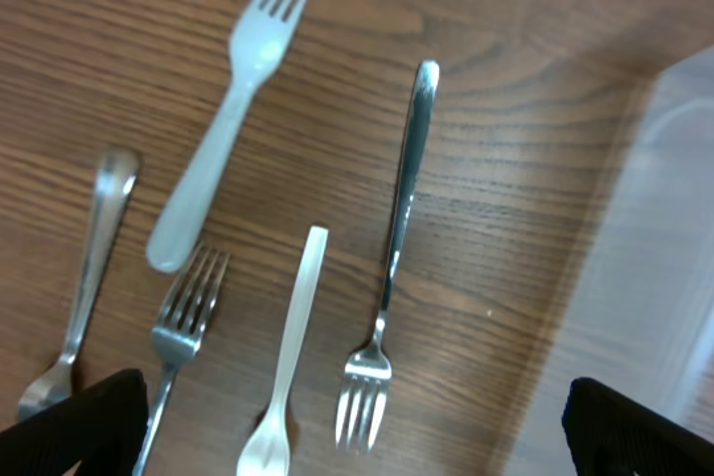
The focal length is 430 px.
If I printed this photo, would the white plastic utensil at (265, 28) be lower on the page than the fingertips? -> no
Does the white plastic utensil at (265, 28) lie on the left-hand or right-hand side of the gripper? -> left
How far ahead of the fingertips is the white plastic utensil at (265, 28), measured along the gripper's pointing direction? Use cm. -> around 15.4 cm
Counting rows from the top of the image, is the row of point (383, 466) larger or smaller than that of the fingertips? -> larger
